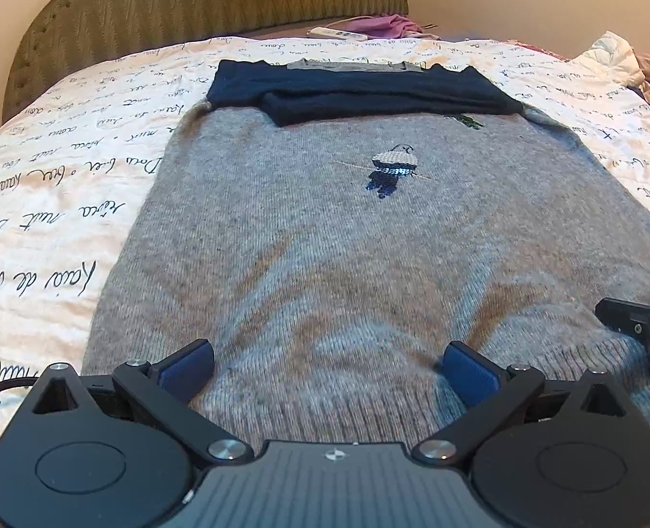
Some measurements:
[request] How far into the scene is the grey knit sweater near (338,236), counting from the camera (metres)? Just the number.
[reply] 0.197
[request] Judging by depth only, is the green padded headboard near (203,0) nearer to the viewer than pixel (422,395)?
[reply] no
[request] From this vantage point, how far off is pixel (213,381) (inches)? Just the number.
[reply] 5.3
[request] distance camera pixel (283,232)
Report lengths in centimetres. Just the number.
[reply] 20.0
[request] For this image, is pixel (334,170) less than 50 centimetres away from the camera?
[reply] yes
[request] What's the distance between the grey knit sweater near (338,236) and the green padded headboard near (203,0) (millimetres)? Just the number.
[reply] 1128
